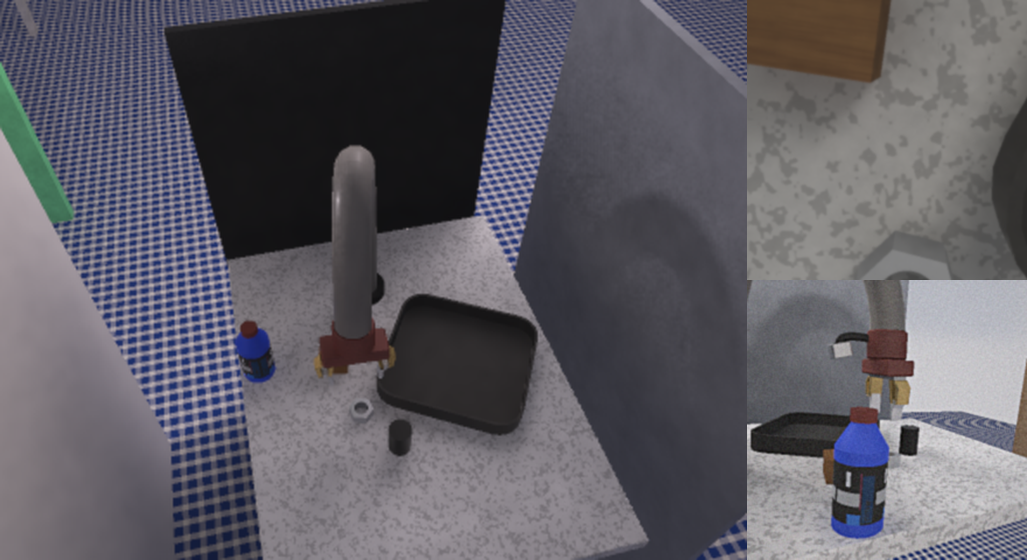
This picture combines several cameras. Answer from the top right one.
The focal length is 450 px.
Which one is less deep in the scene, pixel (x=921, y=100) or the block @ (x=799, y=13)?
Answer: block @ (x=799, y=13)
Checking: how far is pixel (x=829, y=157) from my camera right now? Give it in centimeters. Roughly is fine. Number only.
Answer: 19
Measure how far pixel (x=974, y=144) and the block @ (x=799, y=13) are from each other. Give it in centimeters. Roughly is fine. Number only.
Answer: 9
Which is closer to where the photo was taken from, pixel (x=974, y=144) or pixel (x=1025, y=254)?
Answer: pixel (x=1025, y=254)
Which one's nearer, pixel (x=834, y=187) or pixel (x=844, y=30)?
Answer: pixel (x=844, y=30)
From this vantage point, how far off is pixel (x=811, y=252)? Give it in centimeters. Roughly is fine. Number only.
Answer: 20
In three-dimensional space, how far apart are pixel (x=921, y=100) and pixel (x=1025, y=254)? Give it in centimeters. Roughly is fine. Number only.
Answer: 7
